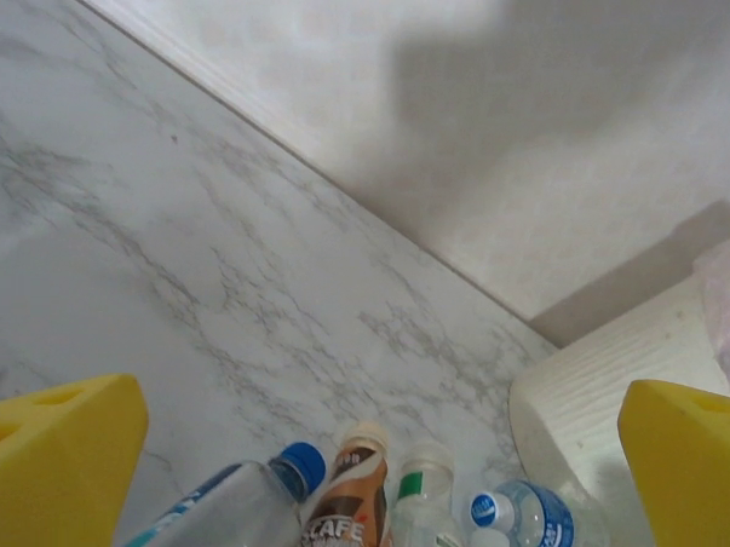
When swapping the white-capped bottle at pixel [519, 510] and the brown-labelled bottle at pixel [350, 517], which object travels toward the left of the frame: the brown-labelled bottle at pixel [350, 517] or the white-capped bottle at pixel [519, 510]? The white-capped bottle.
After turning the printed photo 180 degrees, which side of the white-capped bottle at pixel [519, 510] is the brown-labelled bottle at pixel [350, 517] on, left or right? Right.
